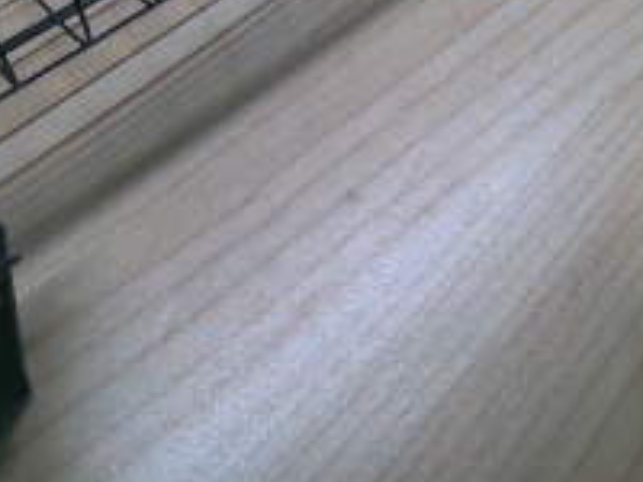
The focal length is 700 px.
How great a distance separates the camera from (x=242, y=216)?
106 mm

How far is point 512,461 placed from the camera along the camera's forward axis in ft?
0.307

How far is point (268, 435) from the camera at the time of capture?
9.4cm

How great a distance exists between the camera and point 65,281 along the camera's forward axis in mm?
102

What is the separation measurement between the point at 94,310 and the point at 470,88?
7.0 cm

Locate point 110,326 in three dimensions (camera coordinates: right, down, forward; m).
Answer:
(-0.030, 0.012, 0.099)

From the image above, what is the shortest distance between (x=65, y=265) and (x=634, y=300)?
83mm

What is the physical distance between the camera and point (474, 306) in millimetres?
102

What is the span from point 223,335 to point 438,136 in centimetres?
4.7

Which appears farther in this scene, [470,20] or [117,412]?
[470,20]

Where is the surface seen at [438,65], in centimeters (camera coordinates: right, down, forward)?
(2.0, -3.0, 11.8)

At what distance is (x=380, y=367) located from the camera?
0.321 ft

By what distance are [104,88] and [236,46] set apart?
0.94 inches

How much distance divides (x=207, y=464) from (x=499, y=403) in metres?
0.040

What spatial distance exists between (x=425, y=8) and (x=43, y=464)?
0.313ft

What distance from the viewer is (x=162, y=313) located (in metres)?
0.100

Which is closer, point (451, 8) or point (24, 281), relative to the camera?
point (24, 281)

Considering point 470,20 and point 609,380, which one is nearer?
point 609,380

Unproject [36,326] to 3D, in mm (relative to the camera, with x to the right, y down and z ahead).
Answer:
(-41, 12, 99)

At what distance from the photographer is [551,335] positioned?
0.331 ft

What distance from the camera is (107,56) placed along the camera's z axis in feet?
0.382
